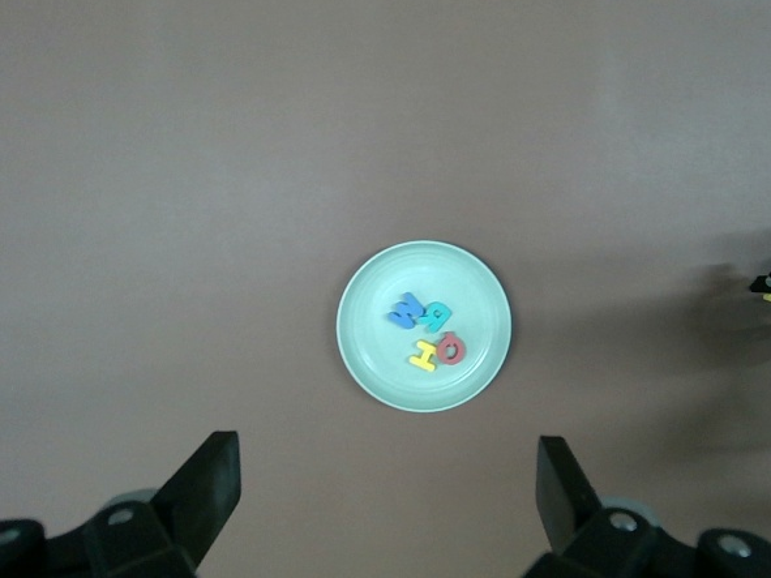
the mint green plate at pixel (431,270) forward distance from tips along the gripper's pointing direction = 17.2in
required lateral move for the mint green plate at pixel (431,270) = Right
